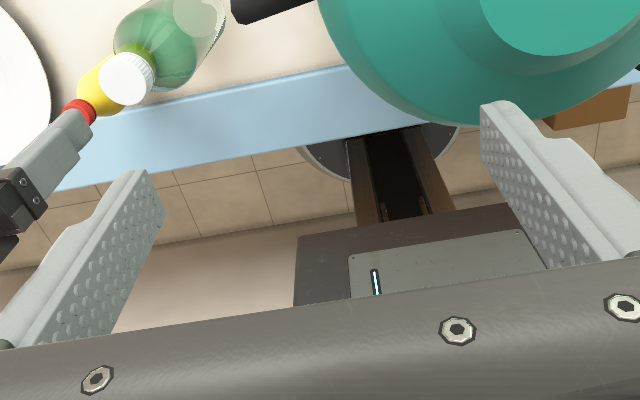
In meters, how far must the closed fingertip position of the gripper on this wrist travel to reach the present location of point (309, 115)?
0.398

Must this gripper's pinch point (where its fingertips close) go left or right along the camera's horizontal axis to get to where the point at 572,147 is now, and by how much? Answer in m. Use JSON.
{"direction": "right", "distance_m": 0.064}

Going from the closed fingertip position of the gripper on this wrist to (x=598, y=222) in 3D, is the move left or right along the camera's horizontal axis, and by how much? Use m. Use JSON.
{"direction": "right", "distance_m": 0.056}

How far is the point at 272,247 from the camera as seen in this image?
165.2 cm

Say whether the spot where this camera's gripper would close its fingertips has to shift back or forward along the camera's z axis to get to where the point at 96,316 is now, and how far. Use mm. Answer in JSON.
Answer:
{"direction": "back", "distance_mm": 40}

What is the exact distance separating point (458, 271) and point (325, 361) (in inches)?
18.92

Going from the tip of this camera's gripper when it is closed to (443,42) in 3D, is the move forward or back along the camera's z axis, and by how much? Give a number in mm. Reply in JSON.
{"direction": "forward", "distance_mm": 68}

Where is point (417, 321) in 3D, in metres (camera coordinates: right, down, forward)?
(0.013, 0.016, 0.061)

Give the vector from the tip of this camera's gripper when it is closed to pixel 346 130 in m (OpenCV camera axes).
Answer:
(0.035, -0.073, 0.399)

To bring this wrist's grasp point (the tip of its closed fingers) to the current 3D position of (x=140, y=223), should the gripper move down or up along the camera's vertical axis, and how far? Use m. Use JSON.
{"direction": "down", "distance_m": 0.020}

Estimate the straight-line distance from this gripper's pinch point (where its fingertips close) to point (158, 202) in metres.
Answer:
0.056

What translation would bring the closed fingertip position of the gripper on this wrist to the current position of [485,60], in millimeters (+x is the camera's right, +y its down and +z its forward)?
(83, -56, 67)

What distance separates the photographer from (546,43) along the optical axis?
0.201 metres

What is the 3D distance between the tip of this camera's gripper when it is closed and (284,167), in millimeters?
1480

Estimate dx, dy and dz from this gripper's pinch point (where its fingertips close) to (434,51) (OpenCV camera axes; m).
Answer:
(0.060, -0.062, 0.074)

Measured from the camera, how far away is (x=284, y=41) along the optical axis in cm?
50.1

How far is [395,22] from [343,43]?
4.3 cm

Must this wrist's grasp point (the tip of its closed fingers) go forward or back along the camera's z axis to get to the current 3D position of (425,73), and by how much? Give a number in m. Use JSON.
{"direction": "forward", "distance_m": 0.088}

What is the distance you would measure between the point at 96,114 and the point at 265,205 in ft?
4.356

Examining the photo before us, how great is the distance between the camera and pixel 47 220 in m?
1.748
